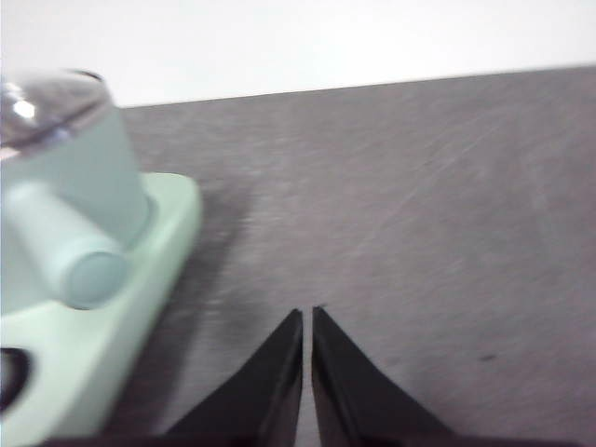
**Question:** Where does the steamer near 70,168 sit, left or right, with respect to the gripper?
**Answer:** From what I can see, left.

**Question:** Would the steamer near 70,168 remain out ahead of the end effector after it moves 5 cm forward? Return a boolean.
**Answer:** True

